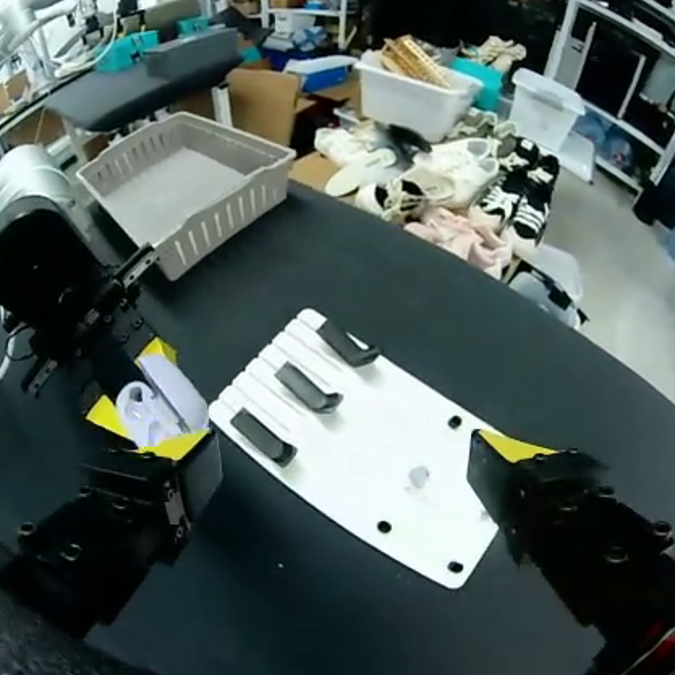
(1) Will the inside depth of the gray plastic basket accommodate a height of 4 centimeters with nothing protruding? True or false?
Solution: True
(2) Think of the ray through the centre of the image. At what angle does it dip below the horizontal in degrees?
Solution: 61°
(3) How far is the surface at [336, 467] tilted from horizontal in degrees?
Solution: 1°
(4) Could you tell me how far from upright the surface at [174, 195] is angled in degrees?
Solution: 90°
